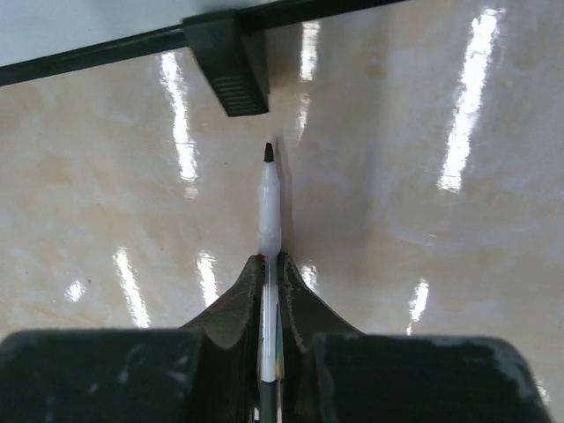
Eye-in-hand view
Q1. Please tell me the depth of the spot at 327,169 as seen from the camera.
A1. 0.126 metres.

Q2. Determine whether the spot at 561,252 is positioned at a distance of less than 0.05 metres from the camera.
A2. No.

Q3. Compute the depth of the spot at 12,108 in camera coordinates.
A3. 0.147 metres.

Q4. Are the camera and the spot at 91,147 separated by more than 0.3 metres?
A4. No.

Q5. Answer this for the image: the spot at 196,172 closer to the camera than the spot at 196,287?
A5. Yes.

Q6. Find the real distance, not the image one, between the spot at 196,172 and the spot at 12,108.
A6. 0.087 metres.

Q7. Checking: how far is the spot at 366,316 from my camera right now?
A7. 0.157 metres.

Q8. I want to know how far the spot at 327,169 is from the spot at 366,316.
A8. 0.073 metres.

